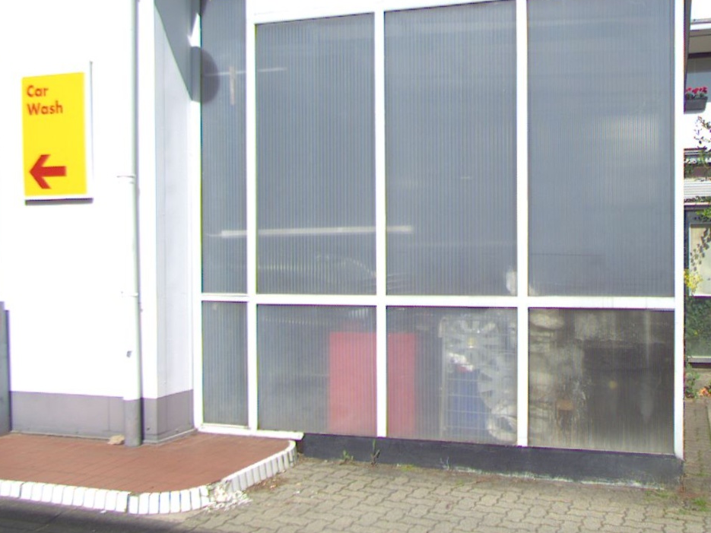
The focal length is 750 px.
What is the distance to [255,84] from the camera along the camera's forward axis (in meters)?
5.86

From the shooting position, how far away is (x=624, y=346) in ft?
16.1

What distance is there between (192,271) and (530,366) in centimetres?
273

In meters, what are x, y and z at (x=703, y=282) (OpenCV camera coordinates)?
(4.20, 0.19, 8.66)

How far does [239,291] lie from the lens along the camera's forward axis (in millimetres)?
5978

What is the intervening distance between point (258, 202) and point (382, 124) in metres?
1.14

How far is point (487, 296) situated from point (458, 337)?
37cm

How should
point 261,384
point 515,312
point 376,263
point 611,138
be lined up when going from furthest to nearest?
point 261,384
point 376,263
point 515,312
point 611,138

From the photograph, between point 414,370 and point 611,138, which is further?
point 414,370

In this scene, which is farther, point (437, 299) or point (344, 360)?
point (344, 360)

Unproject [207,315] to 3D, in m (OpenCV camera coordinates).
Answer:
(-1.14, 0.37, 6.13)

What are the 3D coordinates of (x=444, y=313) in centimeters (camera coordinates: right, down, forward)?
(64, 32, 537)

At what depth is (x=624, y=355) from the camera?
16.0 ft

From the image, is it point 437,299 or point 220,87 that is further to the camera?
point 220,87

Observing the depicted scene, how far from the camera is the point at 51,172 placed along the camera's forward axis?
19.8 feet

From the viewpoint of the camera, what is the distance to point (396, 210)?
5445 mm

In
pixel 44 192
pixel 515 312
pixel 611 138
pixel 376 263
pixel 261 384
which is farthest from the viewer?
pixel 44 192

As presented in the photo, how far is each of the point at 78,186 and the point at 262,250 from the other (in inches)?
55.7

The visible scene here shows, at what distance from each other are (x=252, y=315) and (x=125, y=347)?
906 millimetres

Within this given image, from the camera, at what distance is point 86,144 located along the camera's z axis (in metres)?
5.89

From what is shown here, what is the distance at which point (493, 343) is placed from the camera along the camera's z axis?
206 inches

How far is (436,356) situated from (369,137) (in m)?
1.62

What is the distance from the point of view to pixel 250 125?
5857 millimetres
